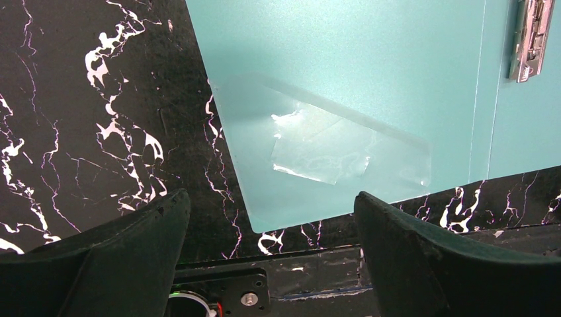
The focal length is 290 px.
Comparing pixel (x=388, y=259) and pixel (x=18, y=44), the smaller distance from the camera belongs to pixel (x=388, y=259).
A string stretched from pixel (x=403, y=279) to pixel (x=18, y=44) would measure 28.7 centimetres.
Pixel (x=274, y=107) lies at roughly 24.7 centimetres from the camera.
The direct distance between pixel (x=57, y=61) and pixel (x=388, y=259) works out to 26.1 centimetres.
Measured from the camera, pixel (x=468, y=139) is 27.9 centimetres away.
